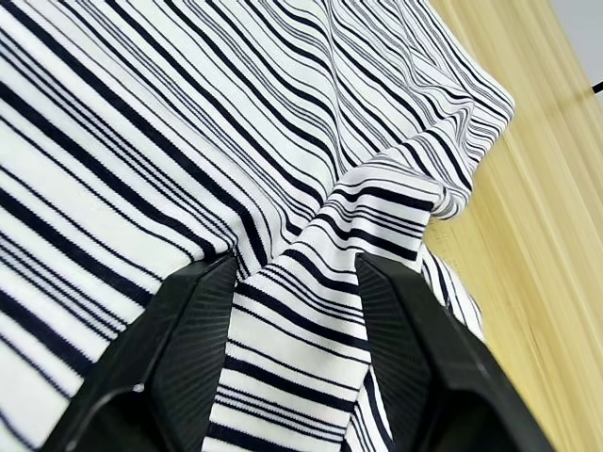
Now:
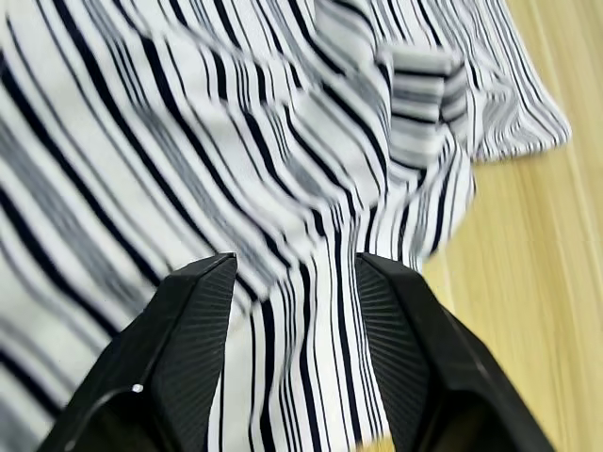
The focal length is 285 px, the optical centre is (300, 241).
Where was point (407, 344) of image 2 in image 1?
on the gripper
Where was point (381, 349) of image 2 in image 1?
on the gripper
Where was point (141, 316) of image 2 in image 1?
on the gripper
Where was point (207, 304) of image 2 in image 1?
on the gripper
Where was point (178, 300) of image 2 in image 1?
on the gripper
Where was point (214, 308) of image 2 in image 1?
on the gripper
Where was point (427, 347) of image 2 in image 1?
on the gripper
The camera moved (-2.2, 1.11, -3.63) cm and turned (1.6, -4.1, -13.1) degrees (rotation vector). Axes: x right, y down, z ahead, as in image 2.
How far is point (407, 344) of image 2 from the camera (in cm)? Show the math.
Match in image 1: it moves with the camera, so can't triangulate
Depth: about 6.0 cm
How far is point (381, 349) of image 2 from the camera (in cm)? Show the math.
Match in image 1: it moves with the camera, so can't triangulate
Depth: about 7.6 cm
